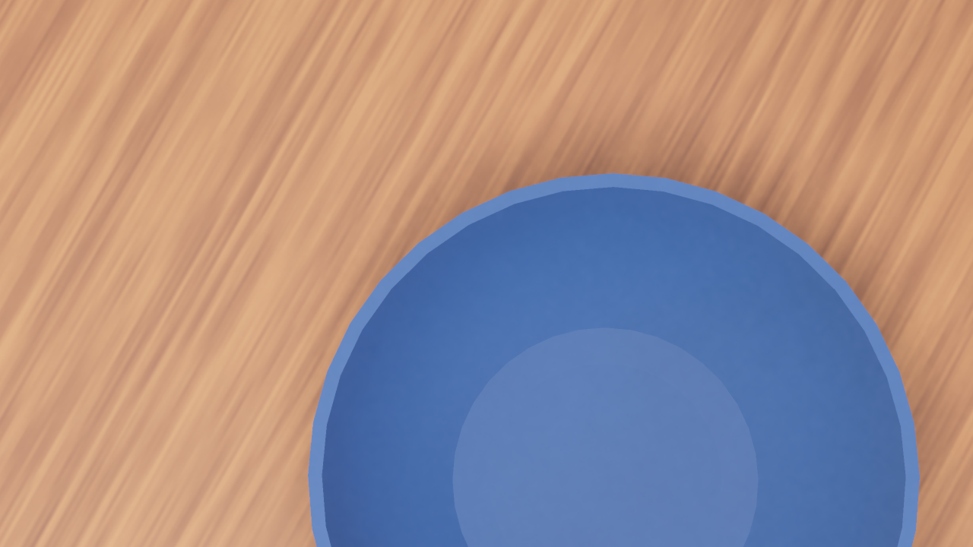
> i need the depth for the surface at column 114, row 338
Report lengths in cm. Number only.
57.8
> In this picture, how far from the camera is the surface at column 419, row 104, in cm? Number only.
58.4
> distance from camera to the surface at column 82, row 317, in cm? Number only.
57.8
